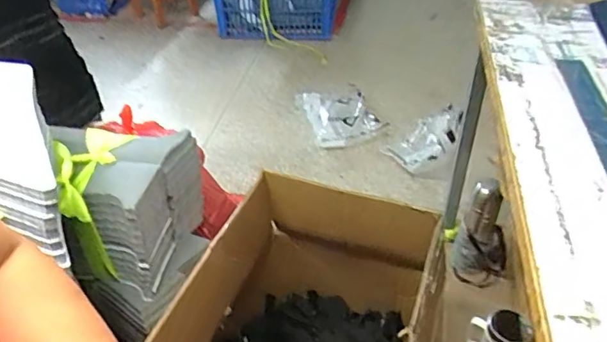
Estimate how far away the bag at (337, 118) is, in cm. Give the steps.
Endpoints: (309, 122), (388, 123)
Real size ≈ 31.0 cm
Size in the image = √((388 - 309)² + (123 - 122)²) = 79 px
Focal length ≈ 480 px
Distance = focal length · real size / size in the image = 480 · 31.0 / 79 = 188.4 cm
